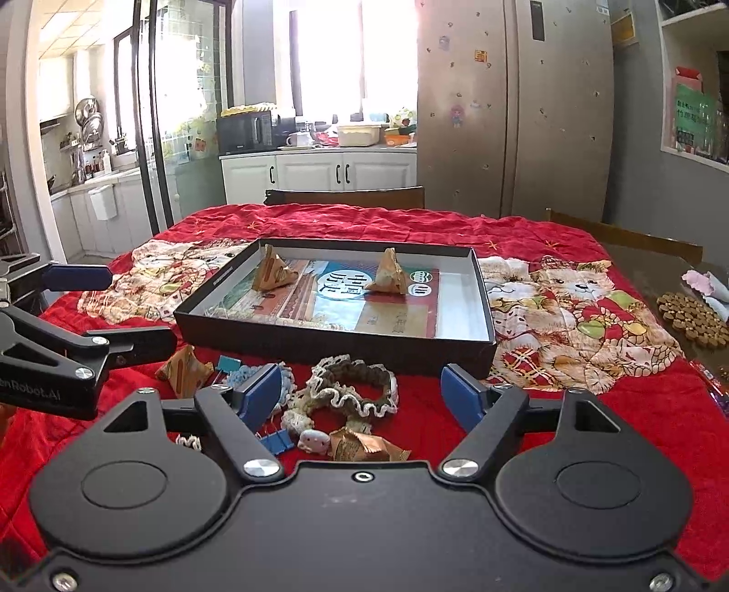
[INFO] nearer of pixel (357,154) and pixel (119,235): pixel (357,154)
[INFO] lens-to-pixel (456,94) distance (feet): 4.1
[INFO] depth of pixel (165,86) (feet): 5.3
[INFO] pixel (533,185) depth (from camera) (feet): 4.3
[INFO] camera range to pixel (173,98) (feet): 5.6
